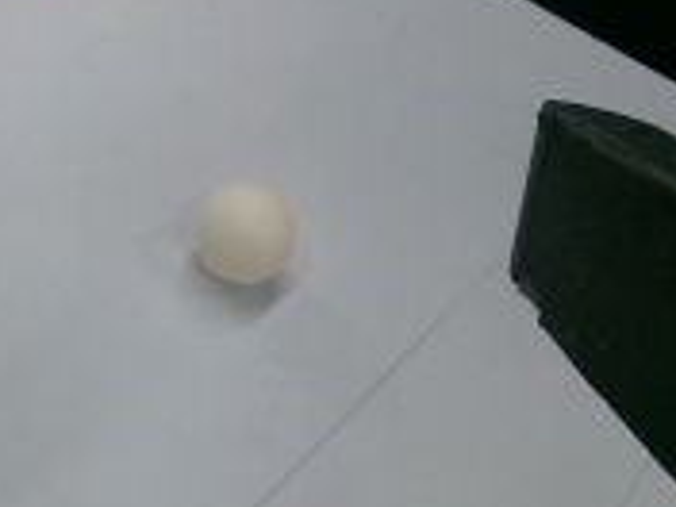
At what distance from the camera does the ball seen at (247, 232) appear? Measure in mm. Return JSON.
Answer: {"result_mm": 317}
Estimate how far from the lens the spot at (182, 209) is. Measure in mm. Return JSON.
Answer: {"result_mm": 358}
From the camera, how far is the spot at (40, 416)? Measure in mm. Return JSON.
Answer: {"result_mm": 272}
